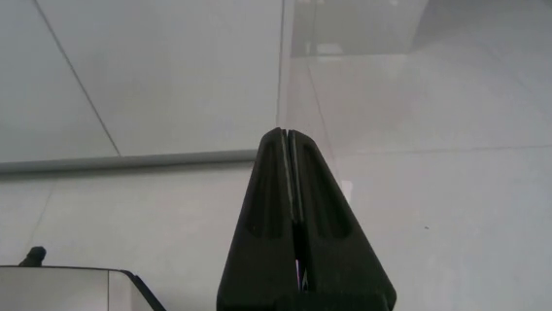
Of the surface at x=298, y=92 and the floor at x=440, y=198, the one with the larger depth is the surface at x=298, y=92.
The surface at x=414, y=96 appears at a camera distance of 42.1 inches.
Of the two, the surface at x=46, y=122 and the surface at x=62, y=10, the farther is the surface at x=46, y=122.
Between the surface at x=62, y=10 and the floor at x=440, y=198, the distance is 35.5 inches.
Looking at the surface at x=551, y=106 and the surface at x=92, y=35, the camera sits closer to the surface at x=92, y=35.
